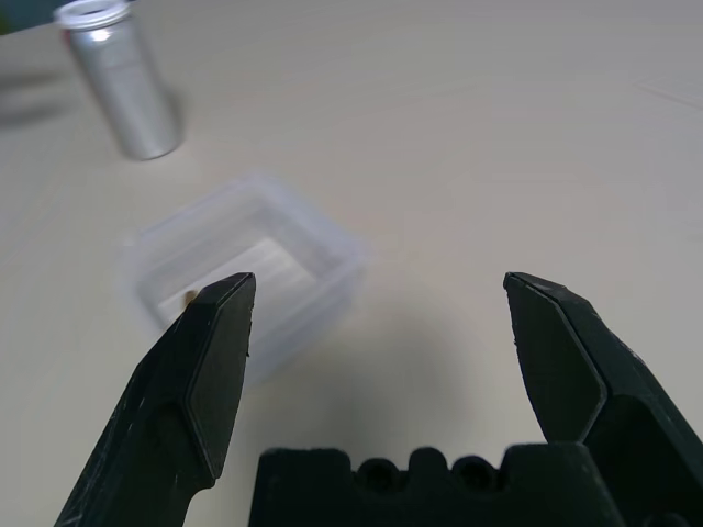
<question>Pick the farther one: point (29, 258) or point (594, 445).</question>
<answer>point (29, 258)</answer>
<question>does point (142, 354) exceed 10 cm in distance from the camera</question>
<answer>yes</answer>
<question>Point (479, 467) is how far from the camera (centimetres)?</question>
<answer>about 6.2 cm</answer>
<question>Let me know the depth of point (592, 104). Answer in centimetres.</question>
<answer>about 41.5 cm</answer>
<question>Give the depth of point (93, 309) relative to the camera. Answer in centimetres.</question>
<answer>about 27.8 cm</answer>
<question>Need depth of point (592, 225) from the camera. Answer in centimetres.</question>
<answer>about 29.8 cm</answer>
<question>Judging from the image, how far is point (93, 309) from point (592, 225) (centimetres)?</question>
<answer>about 34.1 cm</answer>
<question>Based on this photo, what's the distance between point (29, 258) and point (594, 445) (centimetres)?</question>
<answer>about 36.7 cm</answer>
